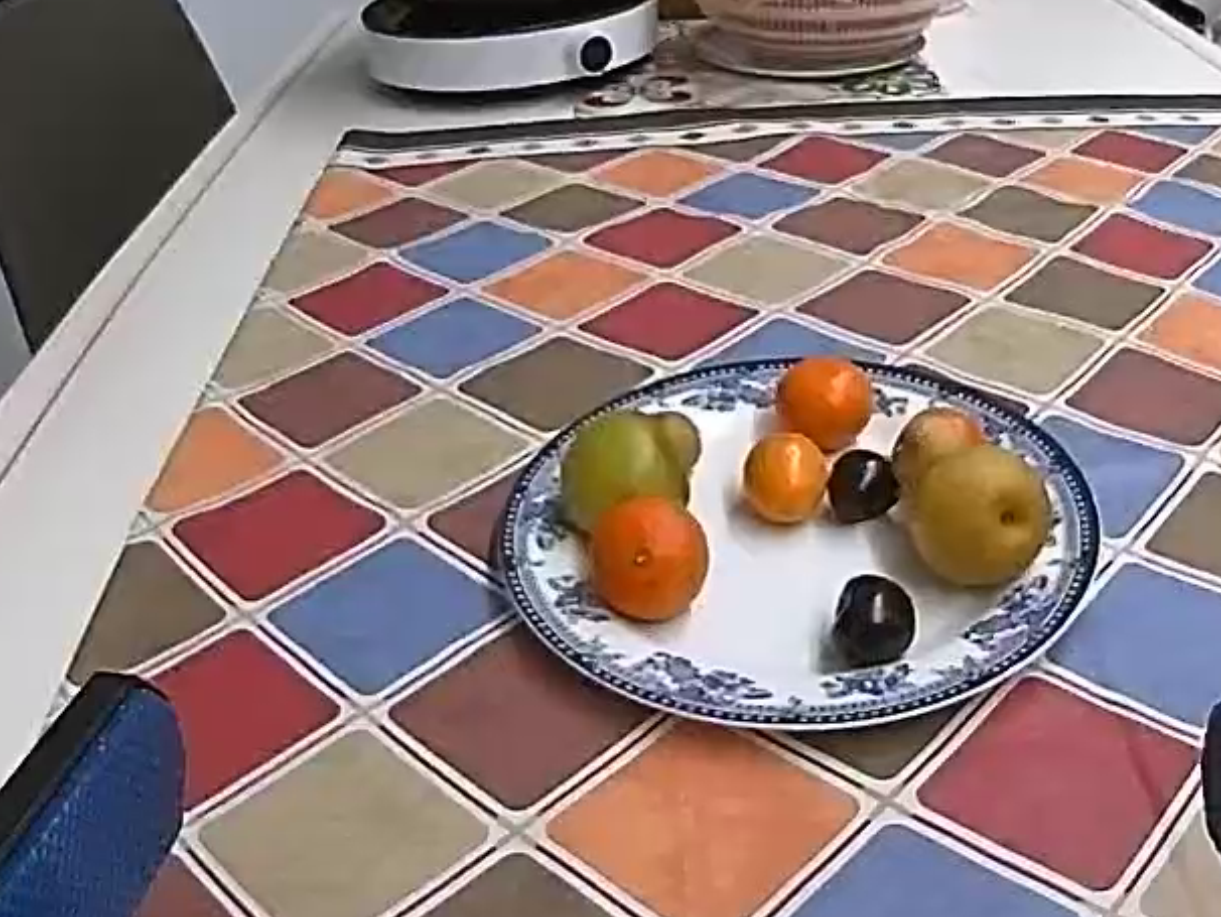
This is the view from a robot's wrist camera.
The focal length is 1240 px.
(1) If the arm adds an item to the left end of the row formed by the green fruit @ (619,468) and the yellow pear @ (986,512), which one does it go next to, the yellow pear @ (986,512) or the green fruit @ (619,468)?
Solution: the green fruit
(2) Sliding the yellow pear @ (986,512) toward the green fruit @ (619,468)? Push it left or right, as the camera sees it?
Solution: left
